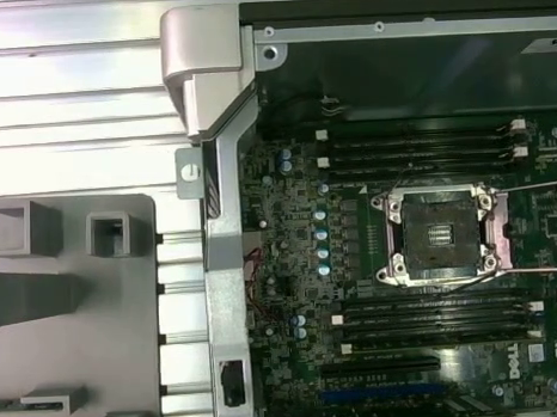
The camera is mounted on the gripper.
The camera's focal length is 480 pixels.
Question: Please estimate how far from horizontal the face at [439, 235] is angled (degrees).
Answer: Approximately 1°

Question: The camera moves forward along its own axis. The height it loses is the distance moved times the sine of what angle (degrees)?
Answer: Approximately 81°

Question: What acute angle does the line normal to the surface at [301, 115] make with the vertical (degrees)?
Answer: Approximately 88°

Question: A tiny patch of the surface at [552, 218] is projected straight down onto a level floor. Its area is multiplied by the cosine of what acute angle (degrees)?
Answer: Approximately 1°

